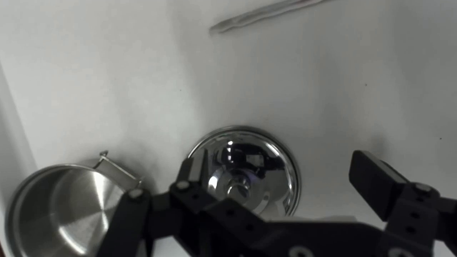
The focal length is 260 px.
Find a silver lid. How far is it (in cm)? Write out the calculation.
Pixel: (254, 174)
Edge pixels: (195, 146), (300, 190)
Size in the image = sqrt((300 - 195)^2 + (190 - 146)^2) = 114 px
True size: about 8.8 cm
Depth = focal length * true size / size in the image = 260 * 8.8 / 114 = 20.1 cm
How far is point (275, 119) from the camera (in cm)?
19.8
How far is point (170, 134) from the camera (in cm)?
20.5
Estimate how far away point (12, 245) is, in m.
0.194
